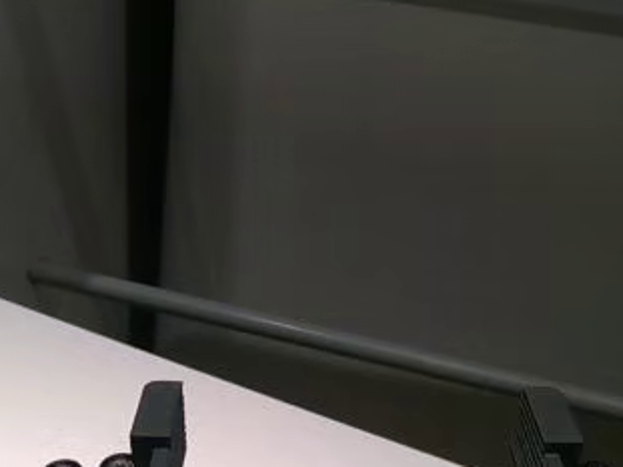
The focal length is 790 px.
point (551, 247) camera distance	87.7 cm
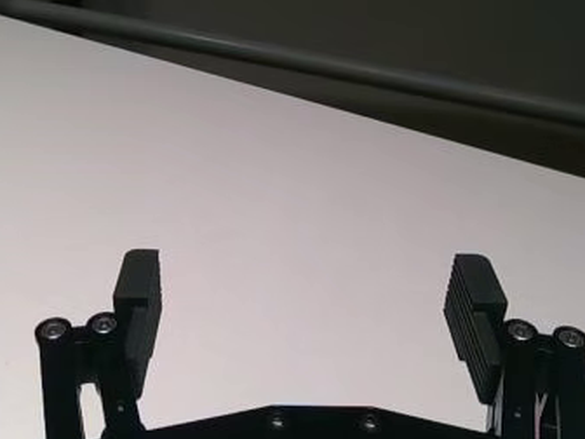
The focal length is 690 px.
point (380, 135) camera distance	40.3 cm
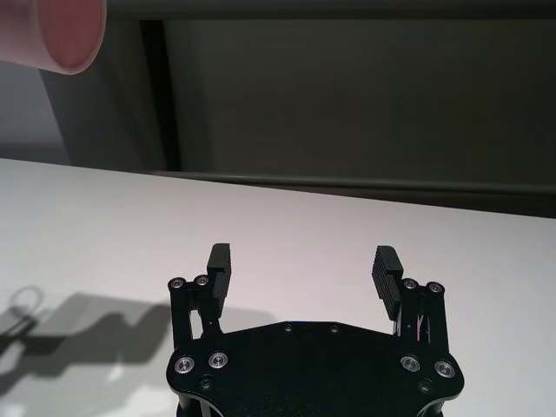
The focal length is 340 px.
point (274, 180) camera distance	79.0 cm
